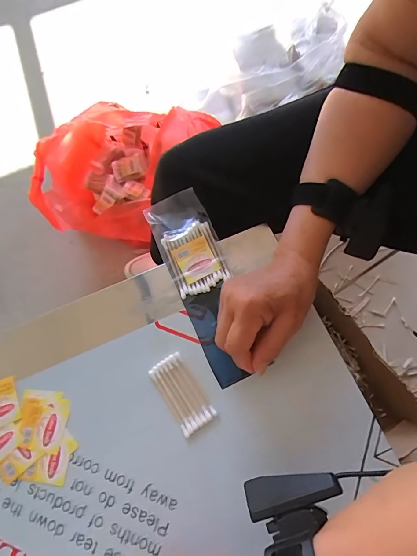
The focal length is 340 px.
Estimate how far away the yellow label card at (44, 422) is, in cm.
33.4
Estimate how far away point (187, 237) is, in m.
0.369
